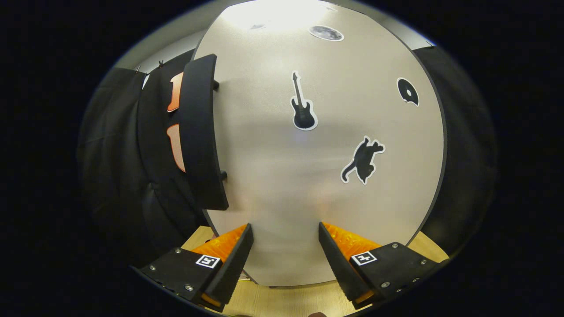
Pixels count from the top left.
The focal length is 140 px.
1. Tell me the distance from the camera to the point at (251, 194).
14 centimetres
2. Which one is closer to the lens, the point at (269, 166) or the point at (300, 248), in this image?
The point at (269, 166)
3. Along the viewing direction, how far away is the point at (301, 175)?
13 centimetres
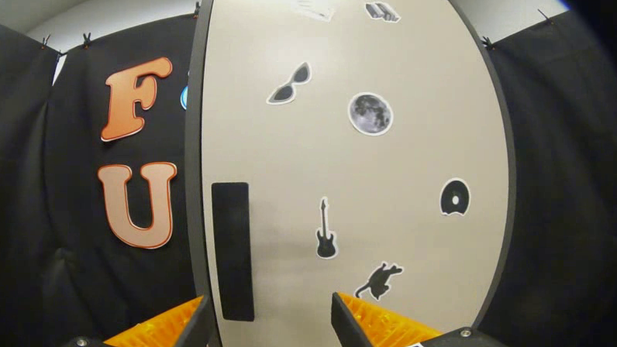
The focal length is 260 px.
4. Tell me the distance from the camera to the point at (403, 228).
24 centimetres
5. Which one is closer to the lens, the point at (205, 99) or the point at (108, 126), in this image?
The point at (205, 99)
6. Along the viewing direction, how far away is the point at (433, 118)?
25 centimetres
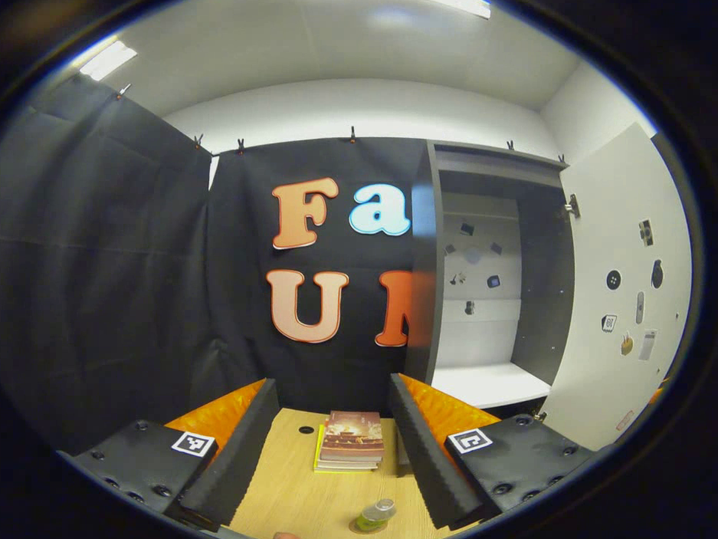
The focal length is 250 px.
7. Tell me the distance from the camera to the point at (475, 140).
134 centimetres
8. Which one is closer to the lens, the point at (493, 422) or the point at (424, 237), in this image?
The point at (493, 422)
9. Along the viewing direction, how far away is the point at (364, 447)?
53 centimetres
